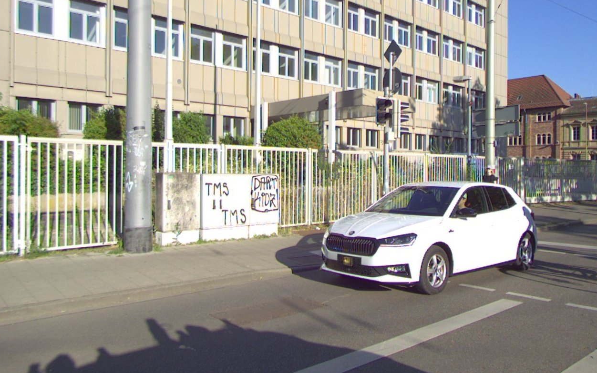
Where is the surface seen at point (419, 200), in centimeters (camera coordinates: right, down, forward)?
(211, 23, 828)

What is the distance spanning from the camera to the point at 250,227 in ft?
33.9

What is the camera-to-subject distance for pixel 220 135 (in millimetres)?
29957

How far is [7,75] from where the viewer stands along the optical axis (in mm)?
22132

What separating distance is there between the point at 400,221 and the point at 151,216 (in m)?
5.25

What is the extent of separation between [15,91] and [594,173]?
2827 centimetres

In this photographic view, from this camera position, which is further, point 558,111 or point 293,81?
point 558,111

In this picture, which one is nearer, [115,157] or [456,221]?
[456,221]

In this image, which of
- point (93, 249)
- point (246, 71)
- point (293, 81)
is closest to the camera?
point (93, 249)

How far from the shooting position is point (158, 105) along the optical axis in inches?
1069

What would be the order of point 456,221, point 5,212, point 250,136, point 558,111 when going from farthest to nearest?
point 558,111, point 250,136, point 5,212, point 456,221

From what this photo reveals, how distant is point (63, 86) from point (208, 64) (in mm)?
8870

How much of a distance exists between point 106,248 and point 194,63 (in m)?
21.9

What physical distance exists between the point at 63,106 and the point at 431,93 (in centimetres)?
3404

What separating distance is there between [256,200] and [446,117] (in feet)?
135

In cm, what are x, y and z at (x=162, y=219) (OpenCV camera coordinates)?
(-258, 60, 898)

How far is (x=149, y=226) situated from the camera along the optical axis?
28.1ft

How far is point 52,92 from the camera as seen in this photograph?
23.5 meters

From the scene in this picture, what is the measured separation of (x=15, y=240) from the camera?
25.6 feet

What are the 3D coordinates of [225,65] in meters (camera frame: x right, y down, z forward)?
(-4.75, -7.61, 30.57)

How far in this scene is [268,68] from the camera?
108 ft

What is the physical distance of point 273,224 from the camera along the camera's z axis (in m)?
10.8
